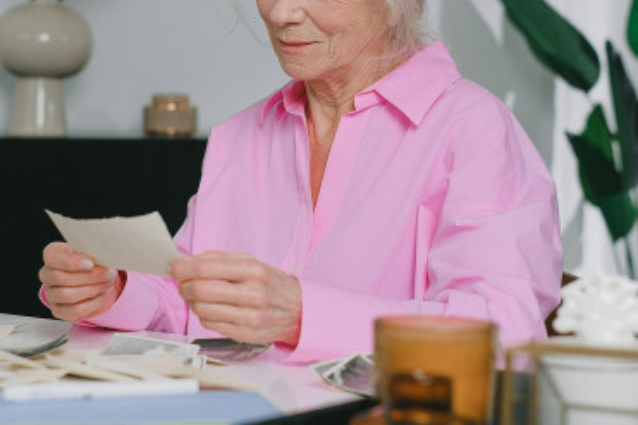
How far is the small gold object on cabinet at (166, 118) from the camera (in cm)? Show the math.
Endpoints: (143, 115), (197, 115)
True size ≈ 14.5 cm
Size in the image = 197 - 143 = 54 px
Focal length ≈ 1300 px
Distance = focal length * true size / size in the image = 1300 * 14.5 / 54 = 349.1 cm
